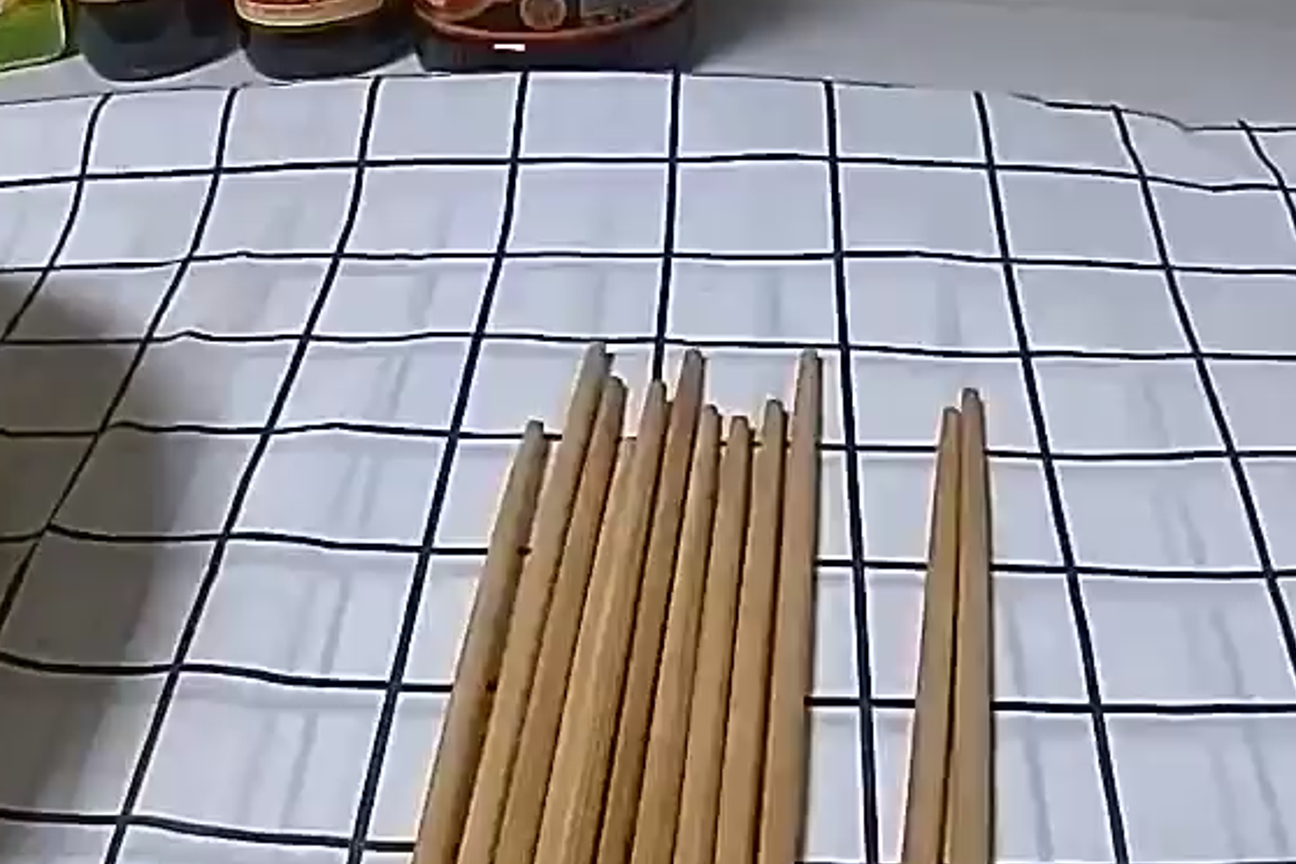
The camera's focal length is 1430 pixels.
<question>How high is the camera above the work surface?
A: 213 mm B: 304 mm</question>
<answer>A</answer>
